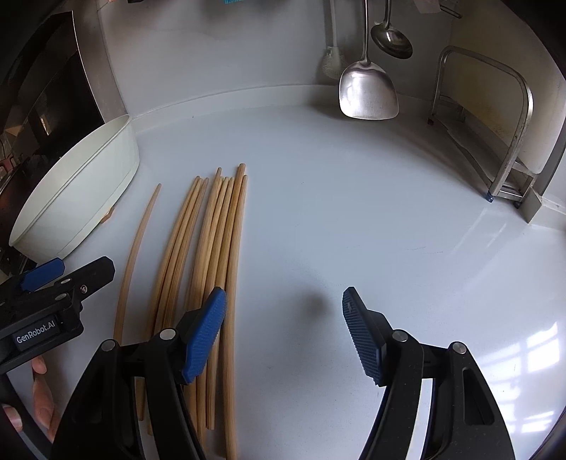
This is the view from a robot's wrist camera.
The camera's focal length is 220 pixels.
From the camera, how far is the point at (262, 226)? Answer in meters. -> Roughly 0.176 m.
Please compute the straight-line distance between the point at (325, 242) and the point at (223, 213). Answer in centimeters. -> Roughly 8.9 cm.
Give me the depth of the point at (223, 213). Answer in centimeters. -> Roughly 18.1 cm.
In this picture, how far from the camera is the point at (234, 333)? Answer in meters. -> Roughly 0.126 m.
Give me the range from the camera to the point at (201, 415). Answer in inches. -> Roughly 3.6 in.
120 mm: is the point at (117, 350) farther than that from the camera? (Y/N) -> N.
